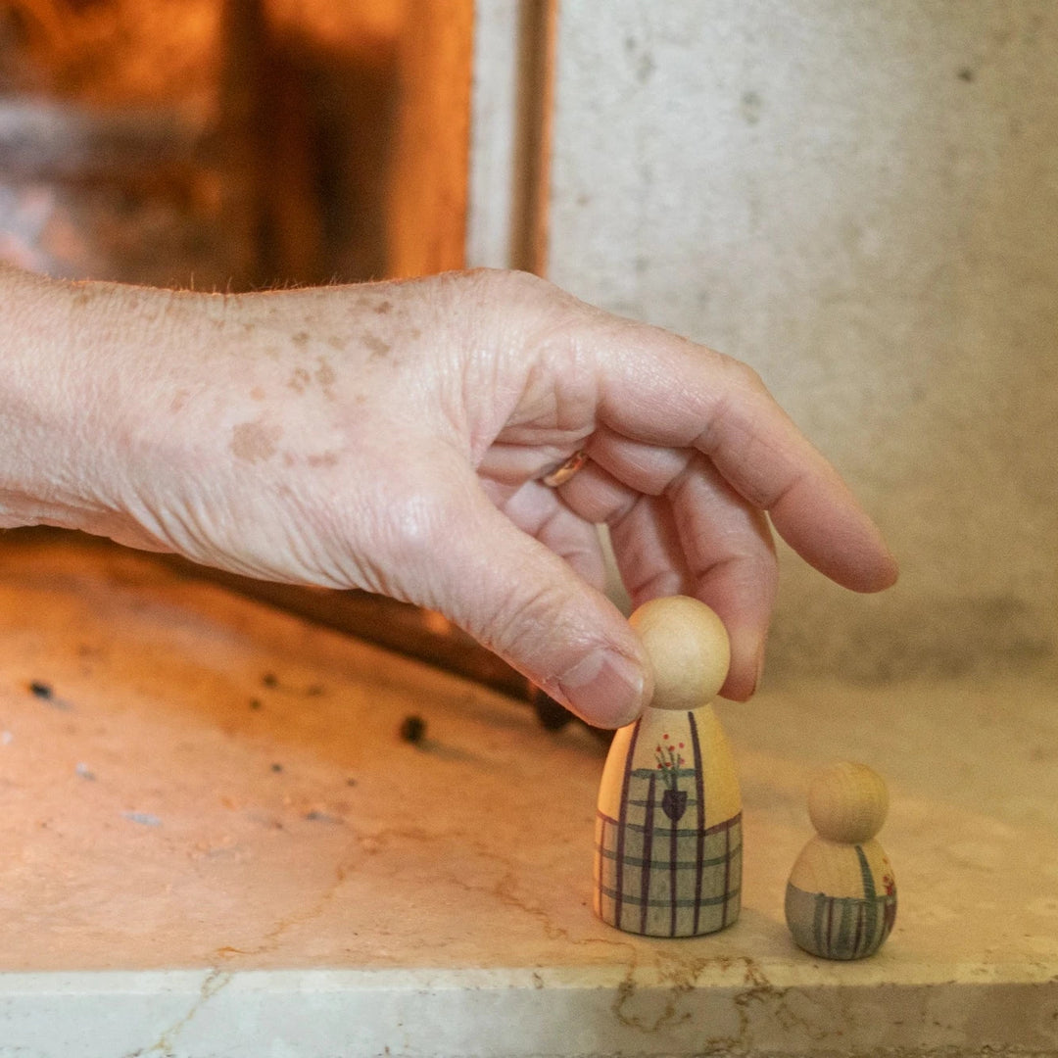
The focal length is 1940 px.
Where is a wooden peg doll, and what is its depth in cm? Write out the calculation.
Pixel: (671, 790)
Edge pixels: (661, 936), (684, 596)
Span in the image = √((684 - 661)² + (936 - 596)²) = 341 px
True span ≈ 7.6 cm
Depth = focal length · true span / span in the image = 1940 · 7.6 / 341 = 43.2 cm
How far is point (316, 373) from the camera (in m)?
0.402
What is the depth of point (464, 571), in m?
0.400
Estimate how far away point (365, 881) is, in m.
0.464
